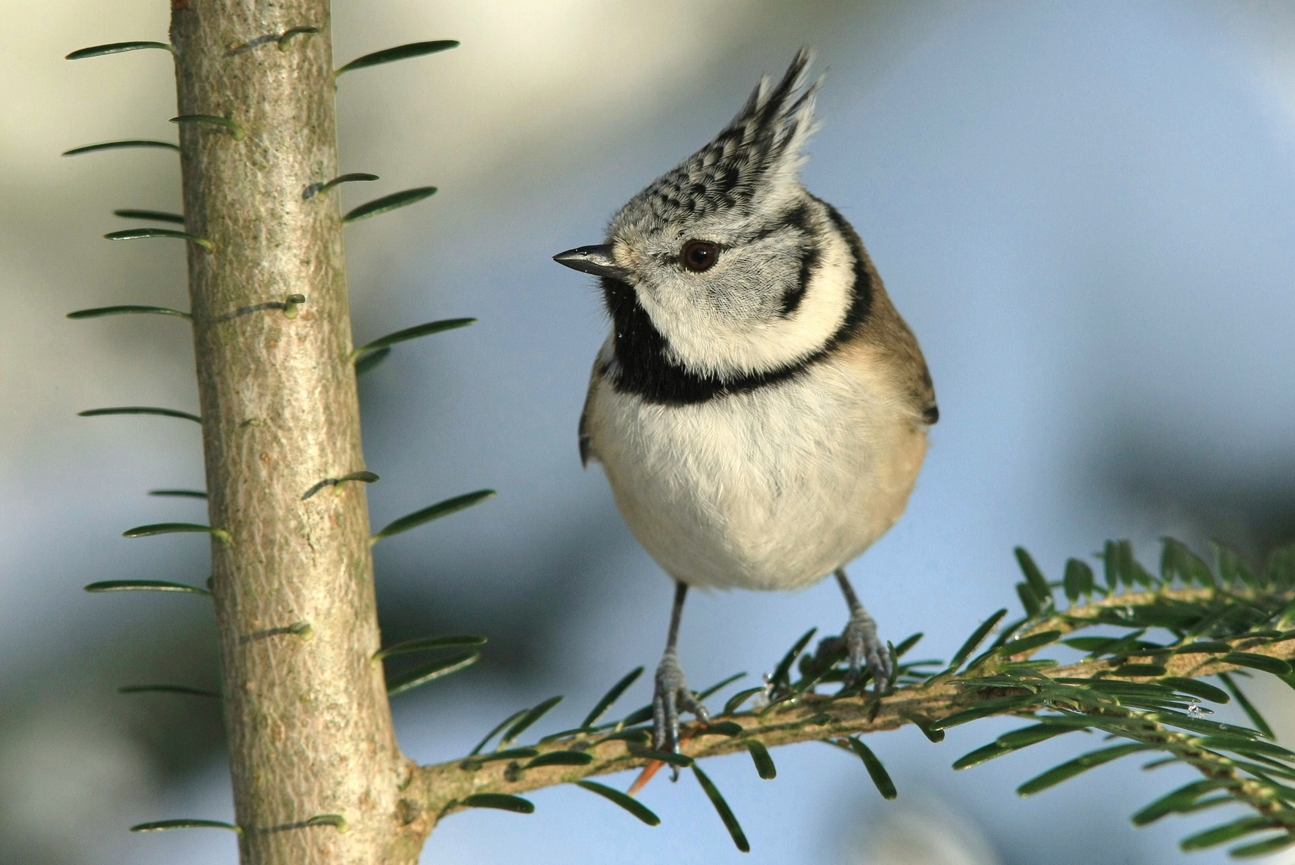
the bird width across (cm): 4.9
distance from camera to the bird (cm): 21.6
